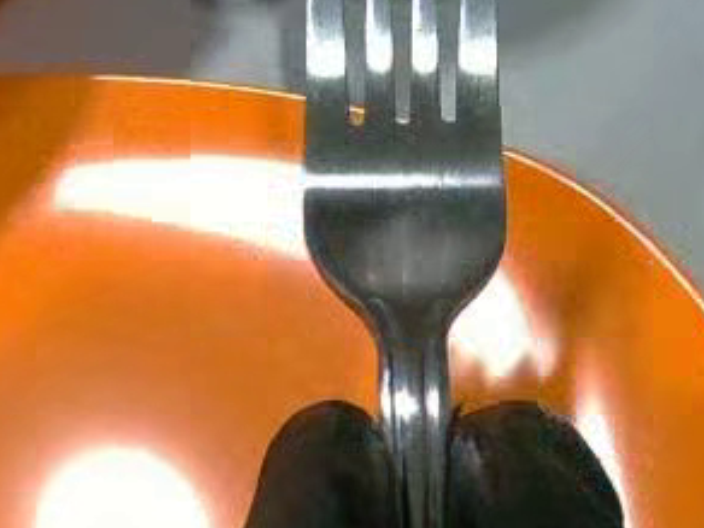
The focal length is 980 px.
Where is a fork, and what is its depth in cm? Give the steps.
Position in the image: (406, 184)
Endpoints: (304, 225), (505, 225)
Size in pixels = 505 − 304 = 201 px
Physical size ≈ 2.4 cm
Depth = focal length × physical size / size in pixels = 980 × 2.4 / 201 = 11.7 cm
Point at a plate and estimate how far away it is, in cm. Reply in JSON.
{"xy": [3, 326], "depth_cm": 16.6}
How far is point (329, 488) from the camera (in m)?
0.08
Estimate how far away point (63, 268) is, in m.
0.17
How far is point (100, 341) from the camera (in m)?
0.16
